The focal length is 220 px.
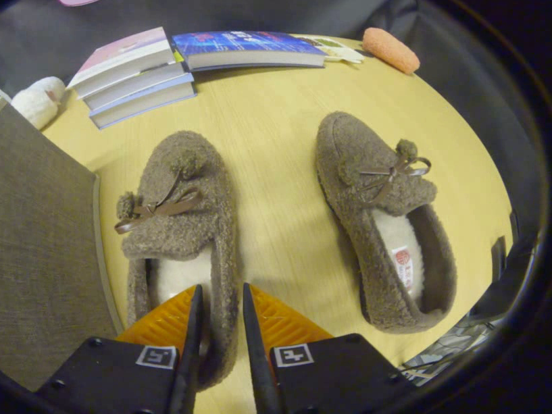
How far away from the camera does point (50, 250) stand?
0.336 ft

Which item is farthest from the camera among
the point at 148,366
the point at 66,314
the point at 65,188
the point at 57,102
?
the point at 57,102

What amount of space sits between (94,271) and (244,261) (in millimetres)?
157

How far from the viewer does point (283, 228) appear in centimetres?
22.4

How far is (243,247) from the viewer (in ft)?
0.696

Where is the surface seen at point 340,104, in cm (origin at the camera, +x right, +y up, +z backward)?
(11.2, 18.6, -31.3)

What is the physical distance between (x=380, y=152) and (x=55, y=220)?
0.297 metres

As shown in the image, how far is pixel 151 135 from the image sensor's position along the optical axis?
0.256m

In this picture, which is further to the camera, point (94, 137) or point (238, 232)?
point (94, 137)

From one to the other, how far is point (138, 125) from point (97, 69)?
0.133 meters

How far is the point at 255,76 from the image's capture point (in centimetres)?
32.5

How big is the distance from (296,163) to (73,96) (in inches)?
21.31

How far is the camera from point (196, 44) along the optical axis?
26.2cm

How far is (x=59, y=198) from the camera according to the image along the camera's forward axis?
132mm

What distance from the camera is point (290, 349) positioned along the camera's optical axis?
68 mm

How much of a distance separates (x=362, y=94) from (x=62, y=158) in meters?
0.464

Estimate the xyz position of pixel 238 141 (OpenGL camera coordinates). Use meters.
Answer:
(-0.043, 0.093, -0.261)

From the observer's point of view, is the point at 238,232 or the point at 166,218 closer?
the point at 166,218

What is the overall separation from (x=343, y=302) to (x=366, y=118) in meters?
0.297

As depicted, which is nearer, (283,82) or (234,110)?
(234,110)

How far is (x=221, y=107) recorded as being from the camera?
0.286 metres

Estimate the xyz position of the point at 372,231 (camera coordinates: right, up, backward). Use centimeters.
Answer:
(7.4, -2.0, -15.6)

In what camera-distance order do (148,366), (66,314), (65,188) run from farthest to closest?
1. (65,188)
2. (66,314)
3. (148,366)
